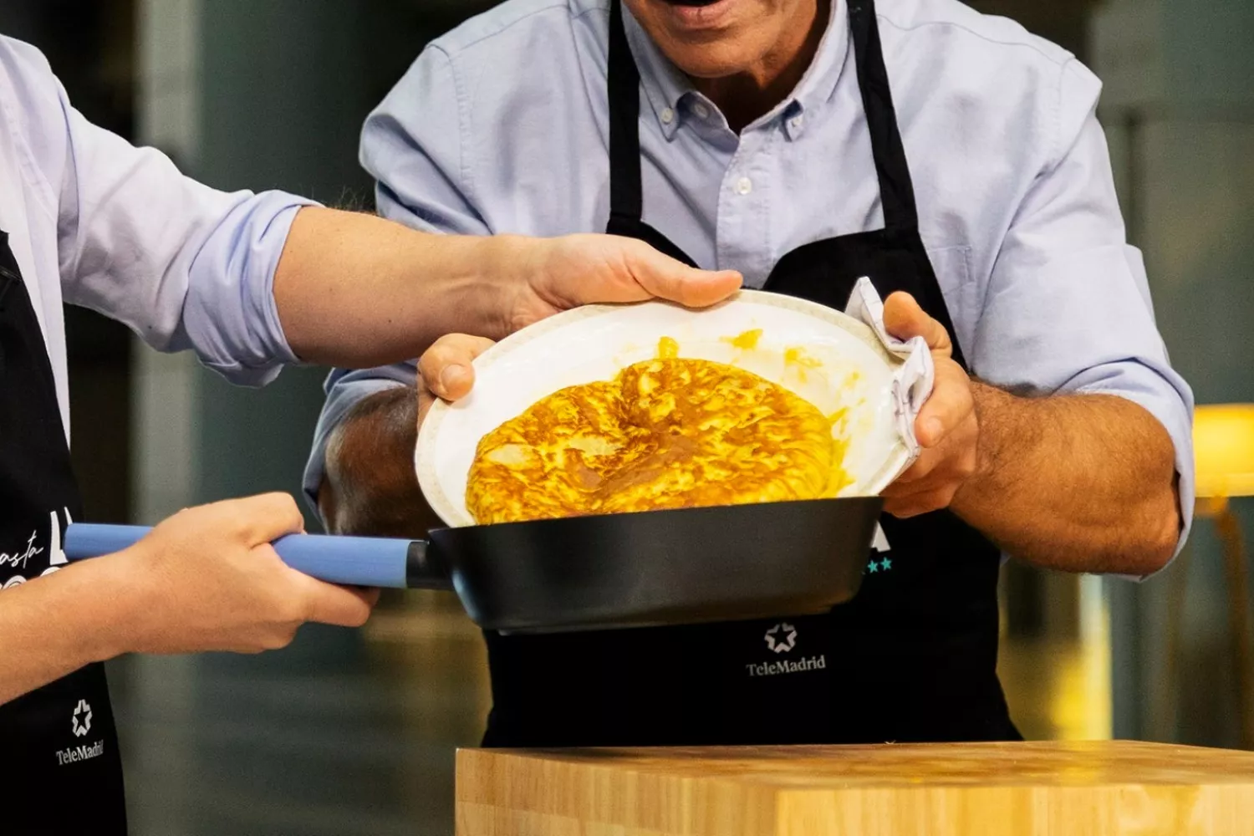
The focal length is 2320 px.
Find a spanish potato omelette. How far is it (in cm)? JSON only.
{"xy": [657, 444], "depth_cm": 139.7}
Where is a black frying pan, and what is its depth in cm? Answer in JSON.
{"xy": [604, 560], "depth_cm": 116.7}
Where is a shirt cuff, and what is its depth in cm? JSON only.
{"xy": [242, 290], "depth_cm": 159.7}
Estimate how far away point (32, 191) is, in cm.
151.1
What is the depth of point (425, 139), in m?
1.860
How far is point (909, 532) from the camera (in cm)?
178.4
